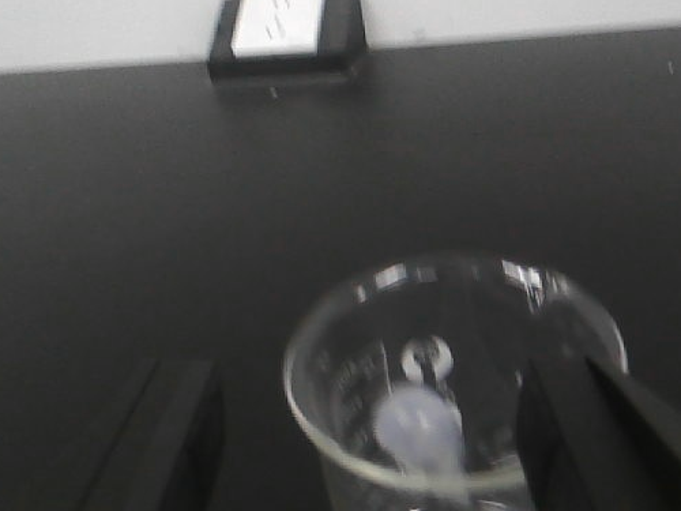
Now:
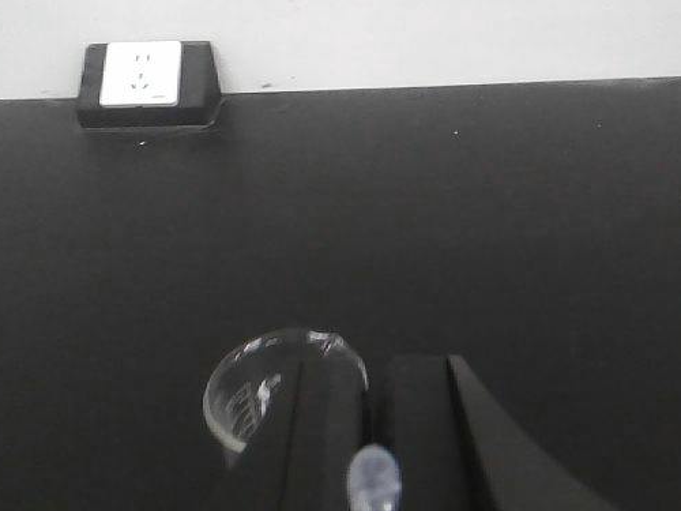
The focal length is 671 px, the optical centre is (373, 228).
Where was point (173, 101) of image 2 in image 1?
[312, 48]
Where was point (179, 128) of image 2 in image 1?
[318, 80]
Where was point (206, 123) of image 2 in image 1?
[348, 73]
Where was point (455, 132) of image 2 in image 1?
[669, 70]
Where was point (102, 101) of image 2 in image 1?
[235, 51]
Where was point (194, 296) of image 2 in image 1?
[314, 249]
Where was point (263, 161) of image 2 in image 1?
[413, 107]
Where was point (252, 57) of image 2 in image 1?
[404, 0]
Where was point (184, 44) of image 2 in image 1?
out of view
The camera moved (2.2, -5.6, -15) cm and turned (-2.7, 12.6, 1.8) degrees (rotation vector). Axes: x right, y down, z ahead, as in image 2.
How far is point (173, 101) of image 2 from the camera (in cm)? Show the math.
In image 1: (312, 48)
Lens distortion: small
Corrected for the turn = (312, 48) rotated by (2.7, -12.6, -1.8) degrees = (149, 9)
Disparity in y = 9 - 101 = -92 px
Pixels from centre = 9 - 228 = -219 px
Depth = (focal length * move down - pixels from centre * move ahead) / disparity = (671 * (-5.6) - (-219) * (-15)) / (-92) = (-3757.6 - 3285) / (-92) = -7042.6 / (-92) = 76.5 cm
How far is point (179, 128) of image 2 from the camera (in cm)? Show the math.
In image 1: (318, 80)
Lens distortion: small
Corrected for the turn = (318, 80) rotated by (2.7, -12.6, -1.8) degrees = (157, 43)
Disparity in y = 43 - 128 = -85 px
Pixels from centre = 43 - 228 = -185 px
Depth = (focal length * move down - pixels from centre * move ahead) / disparity = (671 * (-5.6) - (-185) * (-15)) / (-85) = (-3757.6 - 2775) / (-85) = -6532.6 / (-85) = 76.9 cm
